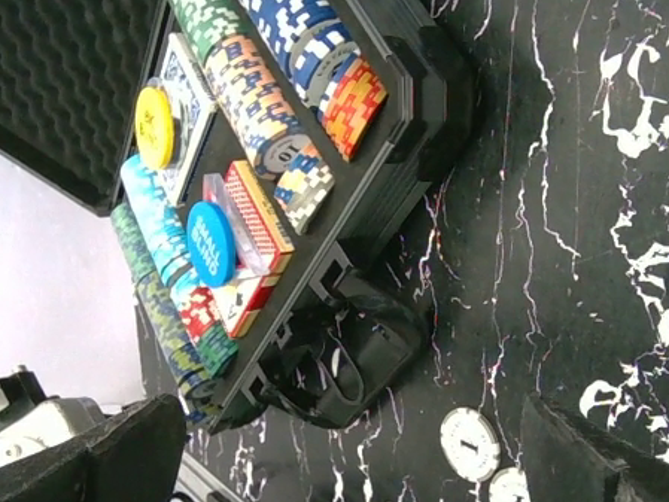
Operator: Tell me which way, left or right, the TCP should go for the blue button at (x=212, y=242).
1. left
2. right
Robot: 1. left
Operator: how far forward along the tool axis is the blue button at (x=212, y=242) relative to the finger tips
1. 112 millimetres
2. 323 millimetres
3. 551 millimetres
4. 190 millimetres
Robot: 4. 190 millimetres
